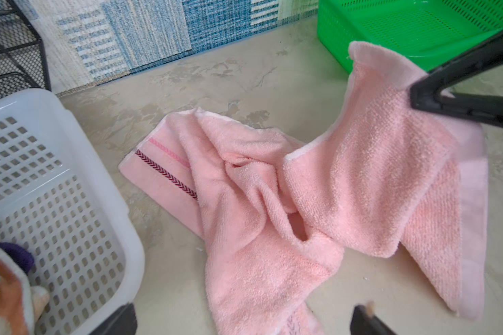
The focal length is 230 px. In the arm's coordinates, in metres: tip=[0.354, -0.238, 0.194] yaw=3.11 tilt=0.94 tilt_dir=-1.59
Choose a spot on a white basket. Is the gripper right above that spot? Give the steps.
White basket: pixel (17, 169)
Spot straight below the gripper: (243, 292)
Offset right in the image: about -0.281 m
Offset up in the image: about 0.130 m
Image right, in the arm's axes = (cos(yaw), sin(yaw)) = (cos(3.11), sin(3.11)) = (-1.000, 0.032)
Image up, in the arm's axes = (-sin(yaw), cos(yaw)) = (-0.032, -1.000)
Move = offset right * image right + offset up * image up = -0.281 * (-1.000, 0.032) + 0.130 * (-0.032, -1.000) = (0.277, -0.139) m
New position = tip + move = (0.354, -0.238) + (0.277, -0.139) = (0.631, -0.377) m
Length of the move = sqrt(0.277^2 + (-0.139)^2) = 0.310 m
Lined up (within 0.02 m)? 0.310 >= 0.02, so no
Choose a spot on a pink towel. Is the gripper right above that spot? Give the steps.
Pink towel: pixel (384, 184)
Spot straight below the gripper: (243, 292)
Offset right in the image: about 0.117 m
Offset up in the image: about 0.073 m
Image right, in the arm's axes = (cos(yaw), sin(yaw)) = (cos(3.11), sin(3.11)) = (-1.000, 0.032)
Image up, in the arm's axes = (-sin(yaw), cos(yaw)) = (-0.032, -1.000)
Move = offset right * image right + offset up * image up = 0.117 * (-1.000, 0.032) + 0.073 * (-0.032, -1.000) = (-0.119, -0.069) m
New position = tip + move = (0.354, -0.238) + (-0.119, -0.069) = (0.235, -0.307) m
Length of the move = sqrt((-0.119)^2 + (-0.069)^2) = 0.138 m
Lined up (within 0.02 m)? 0.138 >= 0.02, so no
